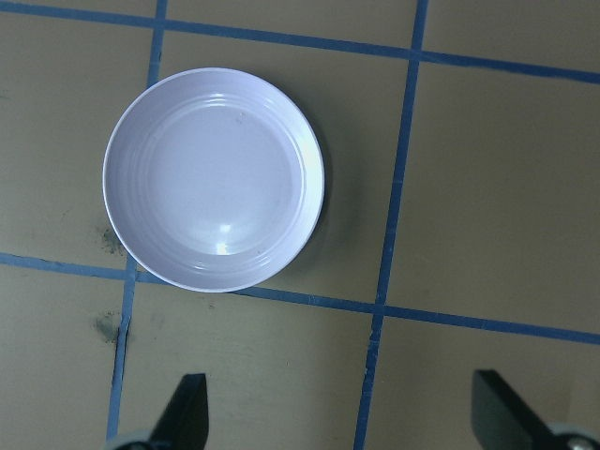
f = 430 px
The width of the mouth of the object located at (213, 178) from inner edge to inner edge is 19.2 cm.
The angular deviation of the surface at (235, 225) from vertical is 89 degrees.
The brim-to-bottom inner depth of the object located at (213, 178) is 2.2 cm.
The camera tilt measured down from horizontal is 86 degrees.
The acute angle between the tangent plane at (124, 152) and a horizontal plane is 34 degrees.
